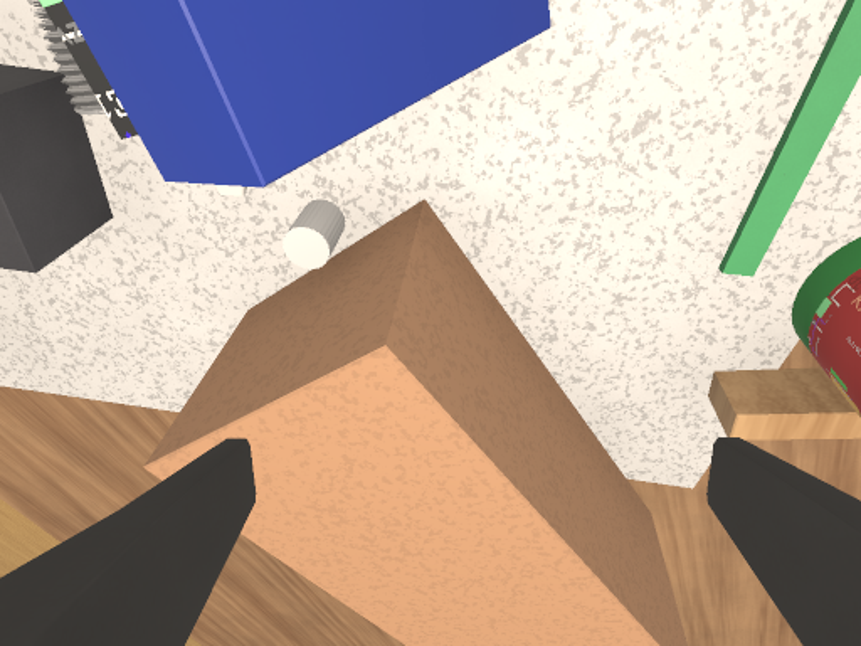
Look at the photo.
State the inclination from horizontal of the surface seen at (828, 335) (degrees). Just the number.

90

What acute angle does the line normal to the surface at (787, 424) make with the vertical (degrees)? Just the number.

1

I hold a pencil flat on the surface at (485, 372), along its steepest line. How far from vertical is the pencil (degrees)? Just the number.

0

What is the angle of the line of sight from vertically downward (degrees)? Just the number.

37

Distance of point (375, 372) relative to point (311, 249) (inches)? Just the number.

3.1

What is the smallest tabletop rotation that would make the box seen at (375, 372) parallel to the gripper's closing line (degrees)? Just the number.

57

